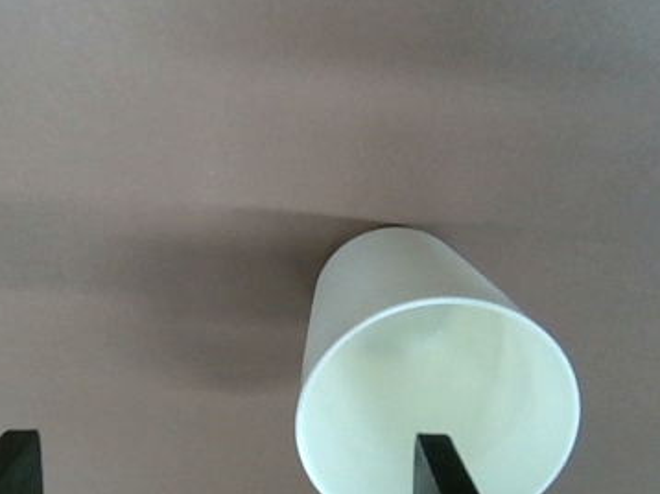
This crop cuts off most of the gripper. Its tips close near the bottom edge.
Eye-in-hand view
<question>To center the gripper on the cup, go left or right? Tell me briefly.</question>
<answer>From what I can see, right.</answer>
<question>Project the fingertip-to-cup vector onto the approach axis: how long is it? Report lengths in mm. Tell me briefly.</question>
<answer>Still 107 mm.</answer>
